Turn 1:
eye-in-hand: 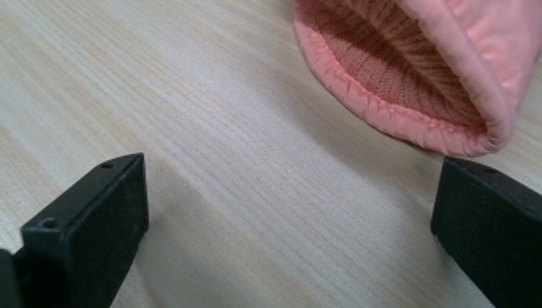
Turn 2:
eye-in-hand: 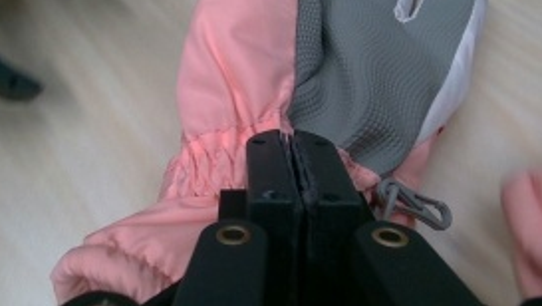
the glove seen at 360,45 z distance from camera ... 15.8 cm
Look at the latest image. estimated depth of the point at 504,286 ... 14.4 cm
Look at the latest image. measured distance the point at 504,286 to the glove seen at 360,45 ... 9.3 cm
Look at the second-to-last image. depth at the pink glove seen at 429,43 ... 8.7 cm
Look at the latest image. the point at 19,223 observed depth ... 16.7 cm
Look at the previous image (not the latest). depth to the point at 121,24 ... 13.7 cm
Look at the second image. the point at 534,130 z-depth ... 16.8 cm
